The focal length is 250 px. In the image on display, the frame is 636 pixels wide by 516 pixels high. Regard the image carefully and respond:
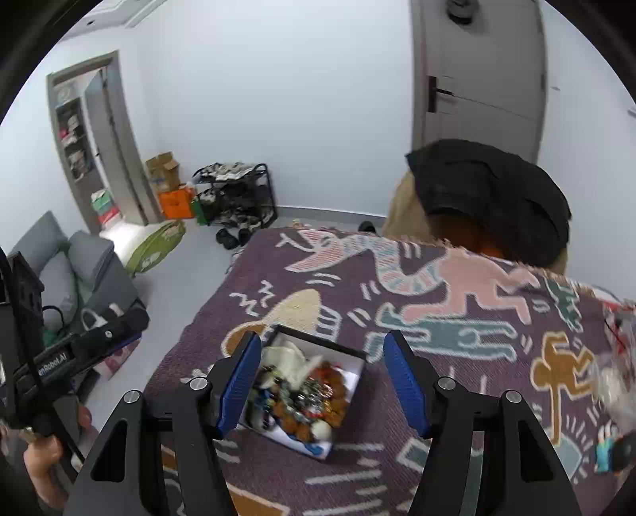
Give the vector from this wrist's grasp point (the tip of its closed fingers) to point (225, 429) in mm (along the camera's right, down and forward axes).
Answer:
(-33, 15, -65)

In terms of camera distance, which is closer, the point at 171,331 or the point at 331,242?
the point at 331,242

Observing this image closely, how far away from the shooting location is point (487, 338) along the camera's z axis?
278 mm

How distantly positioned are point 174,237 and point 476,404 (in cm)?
234.9

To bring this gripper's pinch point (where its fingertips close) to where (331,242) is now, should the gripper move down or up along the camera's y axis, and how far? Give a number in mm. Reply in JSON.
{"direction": "up", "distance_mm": 91}

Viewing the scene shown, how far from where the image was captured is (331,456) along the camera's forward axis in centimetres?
19.9

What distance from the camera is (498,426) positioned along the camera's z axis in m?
0.054

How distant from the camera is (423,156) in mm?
514

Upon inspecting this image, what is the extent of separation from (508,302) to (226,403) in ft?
1.377

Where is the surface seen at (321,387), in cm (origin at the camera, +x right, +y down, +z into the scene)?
(-0.1, 12.1, 23.9)

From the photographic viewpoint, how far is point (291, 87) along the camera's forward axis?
1.232m

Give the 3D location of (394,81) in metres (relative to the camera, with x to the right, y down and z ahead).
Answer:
(0.419, -1.111, 1.054)

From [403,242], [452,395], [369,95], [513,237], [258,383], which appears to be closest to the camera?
[452,395]

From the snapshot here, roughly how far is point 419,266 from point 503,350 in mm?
194

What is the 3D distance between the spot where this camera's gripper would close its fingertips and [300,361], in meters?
0.124

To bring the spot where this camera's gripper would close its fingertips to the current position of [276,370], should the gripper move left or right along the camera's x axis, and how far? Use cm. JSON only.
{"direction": "left", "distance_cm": 4.6}

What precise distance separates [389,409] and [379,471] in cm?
7.3

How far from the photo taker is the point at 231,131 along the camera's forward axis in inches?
60.63

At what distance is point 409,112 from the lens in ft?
3.811

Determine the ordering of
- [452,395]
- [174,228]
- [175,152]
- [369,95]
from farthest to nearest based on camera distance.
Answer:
1. [174,228]
2. [175,152]
3. [369,95]
4. [452,395]

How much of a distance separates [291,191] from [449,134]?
1207 mm

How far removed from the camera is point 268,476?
18.1 centimetres

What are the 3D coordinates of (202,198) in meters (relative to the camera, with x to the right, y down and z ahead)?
(-0.981, -0.619, 1.785)

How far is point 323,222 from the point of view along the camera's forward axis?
1.860m

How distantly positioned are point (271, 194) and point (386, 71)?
1.236 metres

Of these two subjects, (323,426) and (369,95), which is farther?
(369,95)
